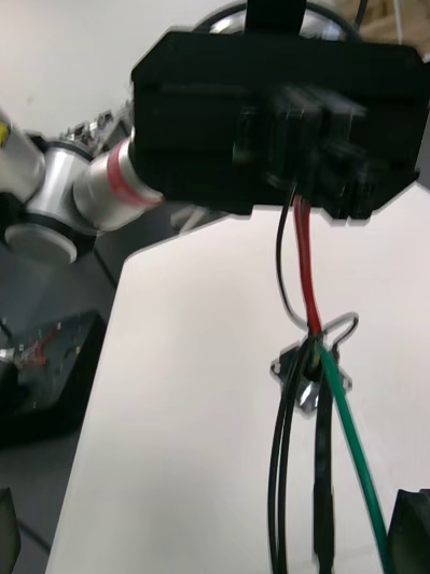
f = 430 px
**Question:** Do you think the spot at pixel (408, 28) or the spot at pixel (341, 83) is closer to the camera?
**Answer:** spot at pixel (341, 83)

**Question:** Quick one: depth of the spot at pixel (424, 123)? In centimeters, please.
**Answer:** 17

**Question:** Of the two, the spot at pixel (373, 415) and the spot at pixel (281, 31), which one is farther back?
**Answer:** spot at pixel (373, 415)

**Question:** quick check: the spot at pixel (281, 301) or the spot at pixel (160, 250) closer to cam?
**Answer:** spot at pixel (281, 301)

